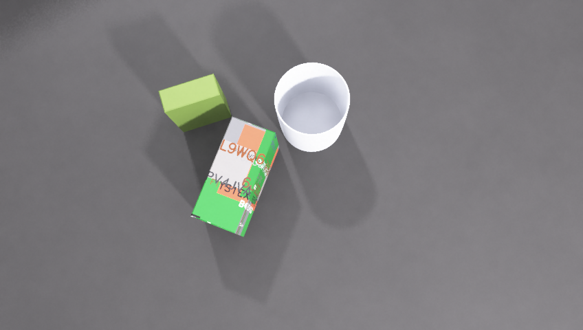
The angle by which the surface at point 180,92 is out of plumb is 90°.
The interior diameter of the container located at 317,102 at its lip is 5.7cm.
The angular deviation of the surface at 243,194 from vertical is 90°.
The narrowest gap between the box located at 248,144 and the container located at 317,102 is 0.8cm.
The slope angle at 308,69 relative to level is 90°.
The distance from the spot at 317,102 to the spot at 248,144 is 9.4cm.
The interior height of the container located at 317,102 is 6.8cm.
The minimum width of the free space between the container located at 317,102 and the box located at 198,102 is 4.3cm.
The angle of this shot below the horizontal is 80°.
